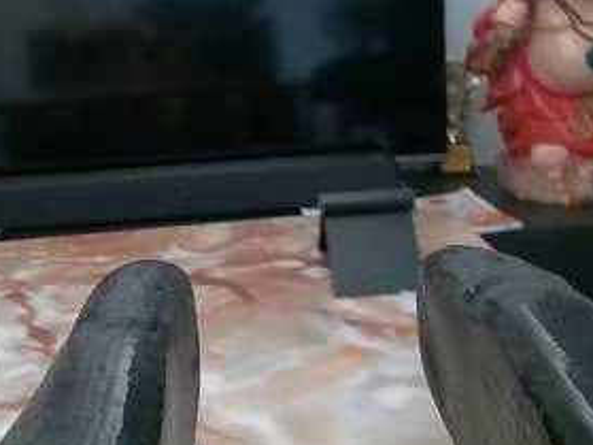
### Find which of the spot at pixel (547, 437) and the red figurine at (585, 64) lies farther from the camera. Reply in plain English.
The red figurine at (585, 64).

